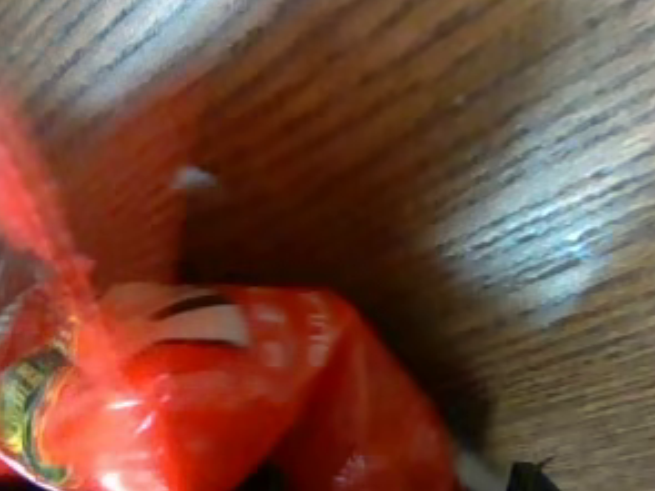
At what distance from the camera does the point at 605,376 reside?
0.086 m

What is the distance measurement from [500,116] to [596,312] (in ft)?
0.086

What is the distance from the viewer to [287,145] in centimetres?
9.1

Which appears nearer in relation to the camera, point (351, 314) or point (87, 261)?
point (351, 314)

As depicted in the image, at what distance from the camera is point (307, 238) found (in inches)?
3.86

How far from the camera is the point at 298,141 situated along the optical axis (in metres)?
0.090

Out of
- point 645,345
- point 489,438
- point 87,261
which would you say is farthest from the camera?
point 87,261

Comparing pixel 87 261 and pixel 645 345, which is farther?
pixel 87 261

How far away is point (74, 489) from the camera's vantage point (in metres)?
0.098

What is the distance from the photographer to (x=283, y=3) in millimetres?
81

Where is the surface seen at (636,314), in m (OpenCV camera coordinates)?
(0.035, 0.008, 0.080)

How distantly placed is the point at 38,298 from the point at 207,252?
0.026m

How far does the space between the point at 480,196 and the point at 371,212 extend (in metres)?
0.015

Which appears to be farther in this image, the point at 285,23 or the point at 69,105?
the point at 69,105

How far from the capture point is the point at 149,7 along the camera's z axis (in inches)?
3.56

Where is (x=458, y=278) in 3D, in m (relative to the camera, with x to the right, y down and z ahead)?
(0.017, 0.004, 0.089)

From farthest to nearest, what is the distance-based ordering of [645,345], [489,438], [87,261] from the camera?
[87,261] > [489,438] > [645,345]

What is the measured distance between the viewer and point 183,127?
98mm

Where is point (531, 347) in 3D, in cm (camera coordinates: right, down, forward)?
(2.6, 1.3, 9.0)

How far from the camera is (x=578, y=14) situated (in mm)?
66

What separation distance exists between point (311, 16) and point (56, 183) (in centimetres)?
5.8

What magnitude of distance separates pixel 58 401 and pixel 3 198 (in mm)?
46

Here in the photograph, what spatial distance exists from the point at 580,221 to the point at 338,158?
0.098ft
